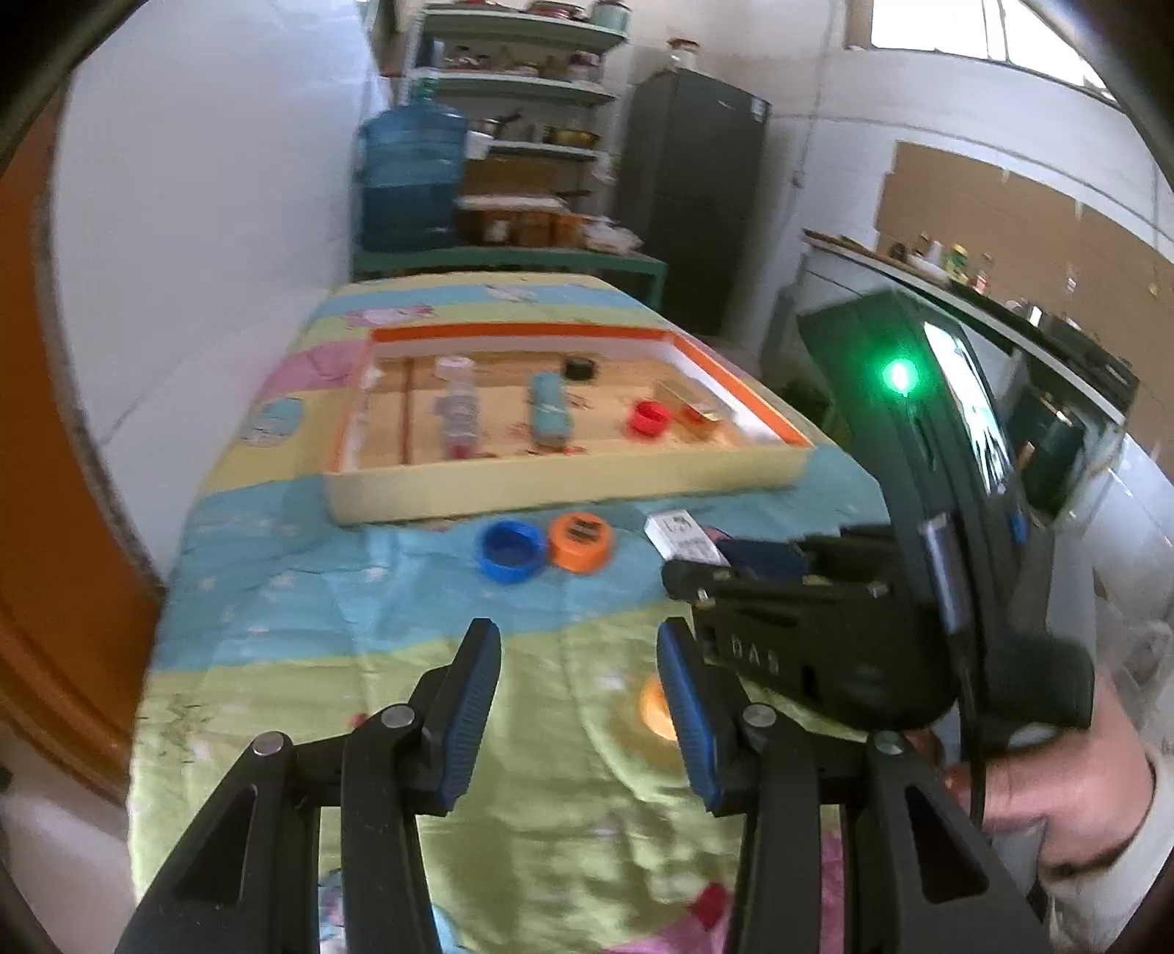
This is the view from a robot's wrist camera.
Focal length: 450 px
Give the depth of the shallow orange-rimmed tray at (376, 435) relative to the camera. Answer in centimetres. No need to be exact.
Approximately 27 centimetres.
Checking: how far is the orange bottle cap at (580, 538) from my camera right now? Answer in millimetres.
Close to 210 millimetres.
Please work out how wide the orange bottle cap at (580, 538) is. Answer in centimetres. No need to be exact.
Best guess: 3 centimetres.
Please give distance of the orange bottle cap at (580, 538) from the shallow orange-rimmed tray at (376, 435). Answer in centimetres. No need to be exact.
Best guess: 16 centimetres.
